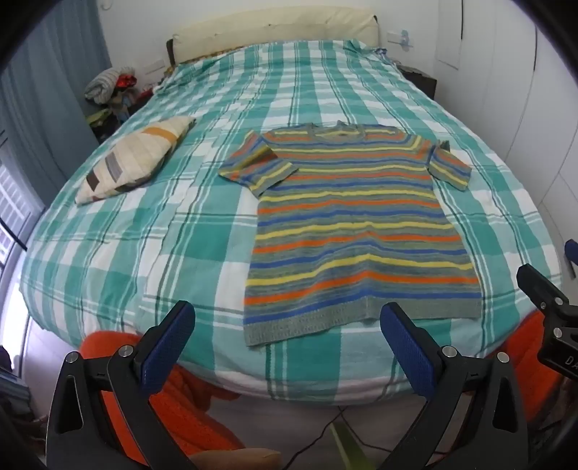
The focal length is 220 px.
- How much is the distance from the point at [257, 86] to the point at [134, 82]? [mm] Return JSON.
- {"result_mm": 1558}
- Find the distance between the point at [135, 94] and the camera. [mm] Return JSON.
- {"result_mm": 1479}
- I need the depth offset of the point at [257, 86] relative to the point at [232, 106], please. [mm] Return JSON.
- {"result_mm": 185}
